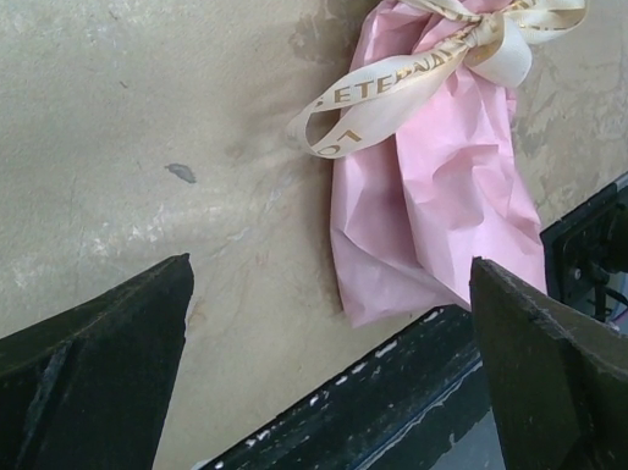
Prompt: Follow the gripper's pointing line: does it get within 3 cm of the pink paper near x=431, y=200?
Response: no

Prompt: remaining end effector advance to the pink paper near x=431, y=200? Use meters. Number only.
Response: 0.074

